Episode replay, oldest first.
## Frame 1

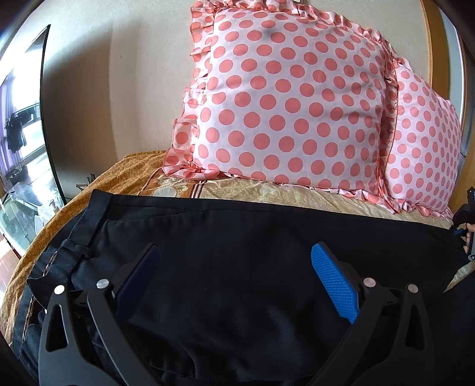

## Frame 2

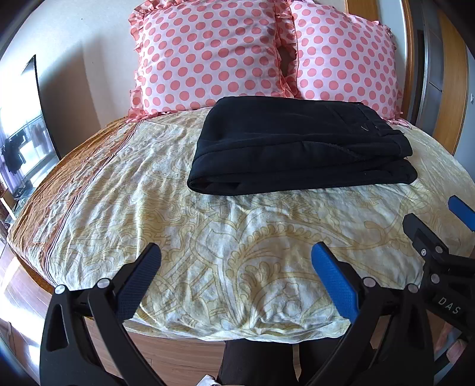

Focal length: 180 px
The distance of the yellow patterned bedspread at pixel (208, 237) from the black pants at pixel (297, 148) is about 11.6 centimeters.
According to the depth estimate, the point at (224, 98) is 29.7 centimeters from the camera.
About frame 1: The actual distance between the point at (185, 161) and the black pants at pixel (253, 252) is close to 25.8 centimeters.
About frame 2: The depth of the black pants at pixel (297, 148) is 16.7 centimeters.
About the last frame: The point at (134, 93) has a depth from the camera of 46.6 centimeters.
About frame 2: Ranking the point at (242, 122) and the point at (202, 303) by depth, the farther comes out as the point at (242, 122).
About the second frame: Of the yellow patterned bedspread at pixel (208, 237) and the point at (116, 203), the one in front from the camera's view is the yellow patterned bedspread at pixel (208, 237).
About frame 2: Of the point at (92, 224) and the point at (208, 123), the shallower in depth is the point at (92, 224).
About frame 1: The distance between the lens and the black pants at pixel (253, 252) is 19.8 centimeters.
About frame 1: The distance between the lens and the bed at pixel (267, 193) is 32.3 centimeters.
